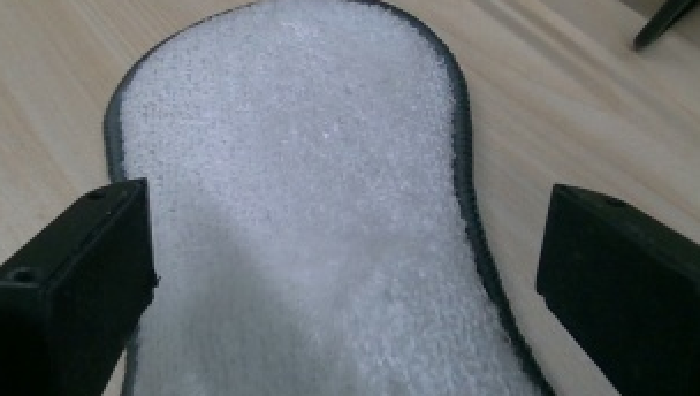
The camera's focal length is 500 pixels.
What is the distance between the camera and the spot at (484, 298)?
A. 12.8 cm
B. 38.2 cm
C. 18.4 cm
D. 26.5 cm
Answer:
A
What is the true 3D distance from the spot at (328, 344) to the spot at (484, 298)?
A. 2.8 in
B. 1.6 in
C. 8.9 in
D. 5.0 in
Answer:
B
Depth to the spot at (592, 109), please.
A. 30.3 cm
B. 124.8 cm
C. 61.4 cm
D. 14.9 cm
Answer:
D
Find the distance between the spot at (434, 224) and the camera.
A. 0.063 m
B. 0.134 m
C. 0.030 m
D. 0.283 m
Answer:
B
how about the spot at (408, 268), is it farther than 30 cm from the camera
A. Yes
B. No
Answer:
B
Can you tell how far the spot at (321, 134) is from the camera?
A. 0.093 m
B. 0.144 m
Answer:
B
